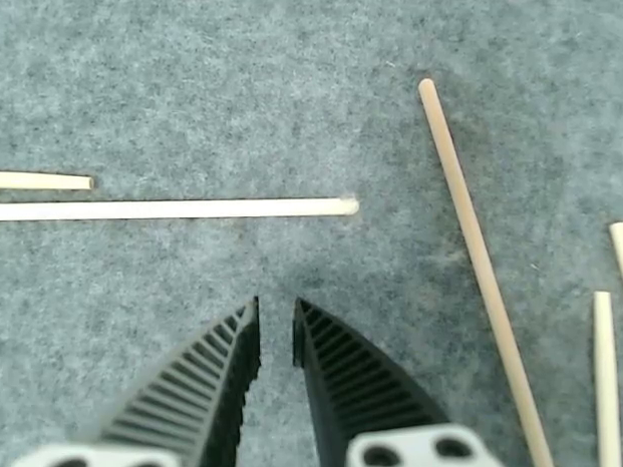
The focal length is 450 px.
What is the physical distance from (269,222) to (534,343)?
0.114 m

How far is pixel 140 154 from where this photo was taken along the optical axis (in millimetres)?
182

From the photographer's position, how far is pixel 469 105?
18.9 centimetres

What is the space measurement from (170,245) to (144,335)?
1.42 inches

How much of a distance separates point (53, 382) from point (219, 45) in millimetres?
149

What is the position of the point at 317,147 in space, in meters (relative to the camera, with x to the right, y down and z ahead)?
(0.002, -0.035, 0.185)

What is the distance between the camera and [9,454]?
168 millimetres

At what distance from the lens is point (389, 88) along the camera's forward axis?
7.41 inches

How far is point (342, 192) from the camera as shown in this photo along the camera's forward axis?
7.21 inches

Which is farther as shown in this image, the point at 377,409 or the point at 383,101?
the point at 383,101

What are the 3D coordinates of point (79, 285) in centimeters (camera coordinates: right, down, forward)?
(-9.0, 2.0, 17.6)

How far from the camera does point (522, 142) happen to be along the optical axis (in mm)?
188

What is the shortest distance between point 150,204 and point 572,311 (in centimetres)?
17.1

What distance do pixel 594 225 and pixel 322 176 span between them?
0.111 m

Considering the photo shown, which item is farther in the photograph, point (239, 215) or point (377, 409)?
point (239, 215)

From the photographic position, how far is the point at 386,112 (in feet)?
0.615

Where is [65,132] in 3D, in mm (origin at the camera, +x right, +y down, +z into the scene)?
(-99, -41, 183)

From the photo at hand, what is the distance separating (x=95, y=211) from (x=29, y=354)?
6.0cm

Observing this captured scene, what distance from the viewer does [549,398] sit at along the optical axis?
0.581ft

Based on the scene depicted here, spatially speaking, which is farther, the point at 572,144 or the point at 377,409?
the point at 572,144

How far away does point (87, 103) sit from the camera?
184 mm
